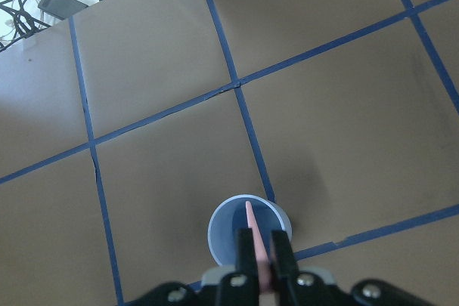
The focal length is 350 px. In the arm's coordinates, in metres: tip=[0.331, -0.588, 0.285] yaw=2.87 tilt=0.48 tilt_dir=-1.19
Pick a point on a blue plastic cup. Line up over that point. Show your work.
Blue plastic cup: at (229, 218)
Going straight down, the gripper lands at: (318, 235)
Error right in the image ≈ -0.089 m
Error up in the image ≈ 0.021 m
Image right, in the arm's axes = (cos(yaw), sin(yaw)) = (cos(2.87), sin(2.87)) = (-0.963, 0.268)
Image up, in the arm's axes = (-sin(yaw), cos(yaw)) = (-0.268, -0.963)
Move = error right × image right + error up × image up = -0.089 × (-0.963, 0.268) + 0.021 × (-0.268, -0.963) = (0.080, -0.044) m
Goal = tip + move = (0.331, -0.588) + (0.080, -0.044) = (0.411, -0.632) m
Distance to move = √(0.080² + (-0.044)²) = 0.091 m
Lined up to begin with (within 0.02 m)? 0.091 ≥ 0.02, so no
